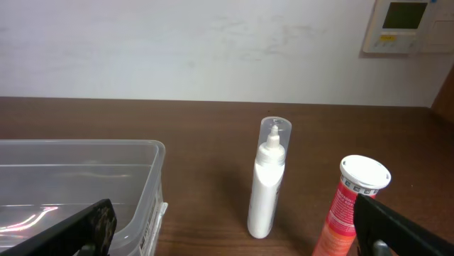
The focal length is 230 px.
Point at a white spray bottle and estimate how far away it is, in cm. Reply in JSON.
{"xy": [269, 177], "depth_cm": 22.6}
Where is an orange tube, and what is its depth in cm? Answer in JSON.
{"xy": [351, 206], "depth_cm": 8.7}
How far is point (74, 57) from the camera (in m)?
0.575
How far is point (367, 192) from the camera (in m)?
0.162
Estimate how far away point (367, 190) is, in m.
0.161
